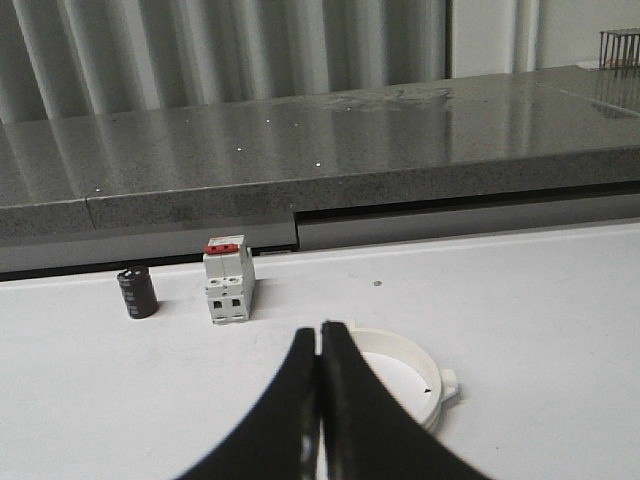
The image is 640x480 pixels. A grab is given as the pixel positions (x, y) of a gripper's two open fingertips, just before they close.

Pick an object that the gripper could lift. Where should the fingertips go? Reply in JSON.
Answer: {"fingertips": [[406, 375], [439, 363]]}

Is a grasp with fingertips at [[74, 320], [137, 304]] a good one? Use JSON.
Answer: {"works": false, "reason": "finger_hits_object"}

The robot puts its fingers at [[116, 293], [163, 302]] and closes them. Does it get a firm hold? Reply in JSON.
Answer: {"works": true}

